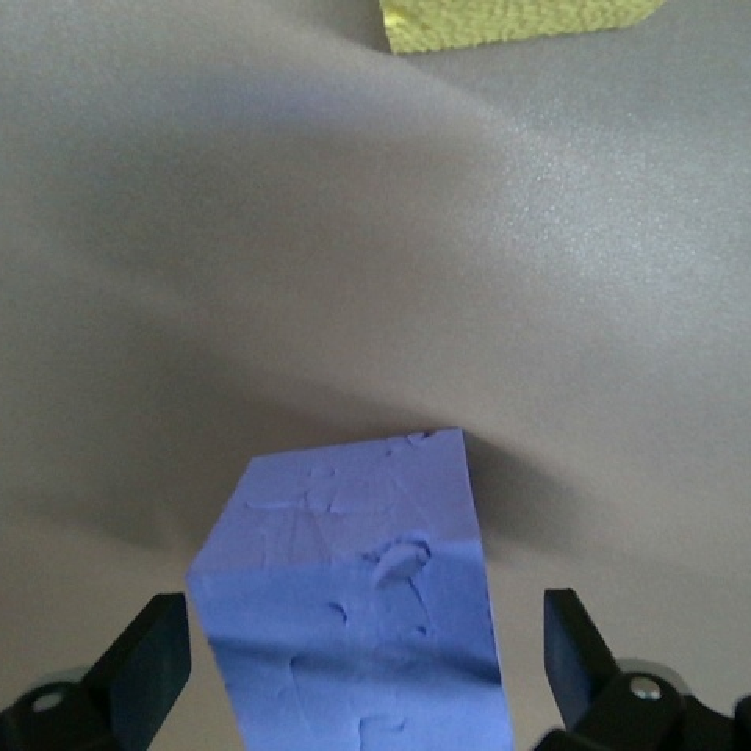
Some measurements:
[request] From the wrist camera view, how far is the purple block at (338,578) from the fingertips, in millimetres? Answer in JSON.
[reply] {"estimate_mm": 48}
